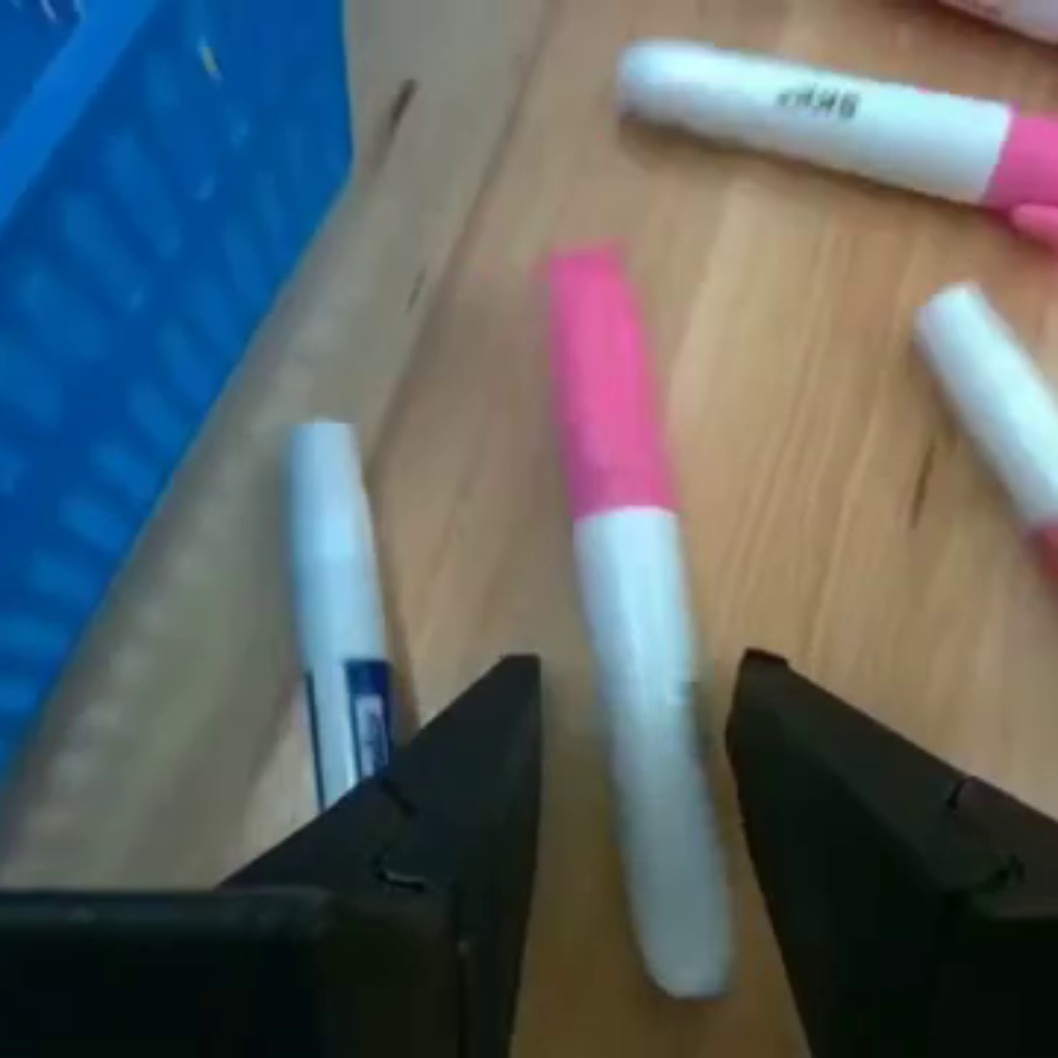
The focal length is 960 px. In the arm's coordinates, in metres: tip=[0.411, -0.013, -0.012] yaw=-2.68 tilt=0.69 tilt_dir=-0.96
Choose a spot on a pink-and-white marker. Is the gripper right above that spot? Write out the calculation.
Pink-and-white marker: at (618, 559)
Going straight down, the gripper lands at: (643, 703)
Gap right in the image ≈ -0.003 m
Gap up in the image ≈ 0.013 m
Image right, in the arm's axes = (cos(yaw), sin(yaw)) = (cos(-2.68), sin(-2.68)) = (-0.895, -0.445)
Image up, in the arm's axes = (-sin(yaw), cos(yaw)) = (0.445, -0.895)
Move = gap right × image right + gap up × image up = -0.003 × (-0.895, -0.445) + 0.013 × (0.445, -0.895) = (0.008, -0.010) m
Goal = tip + move = (0.411, -0.013) + (0.008, -0.010) = (0.419, -0.023) m
Distance to move = √(0.008² + (-0.010)²) = 0.013 m
Lined up (within 0.02 m)? 0.013 < 0.02, so yes
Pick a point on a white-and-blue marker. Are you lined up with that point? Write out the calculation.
White-and-blue marker: at (333, 601)
Going straight down, the gripper lands at: (643, 703)
Gap right in the image ≈ -0.034 m
Gap up in the image ≈ 0.010 m
Image right, in the arm's axes = (cos(yaw), sin(yaw)) = (cos(-2.68), sin(-2.68)) = (-0.895, -0.445)
Image up, in the arm's axes = (-sin(yaw), cos(yaw)) = (0.445, -0.895)
Move = gap right × image right + gap up × image up = -0.034 × (-0.895, -0.445) + 0.010 × (0.445, -0.895) = (0.035, 0.006) m
Goal = tip + move = (0.411, -0.013) + (0.035, 0.006) = (0.446, -0.007) m
Distance to move = √(0.035² + 0.006²) = 0.036 m
Lined up (within 0.02 m)? 0.036 ≥ 0.02, so no
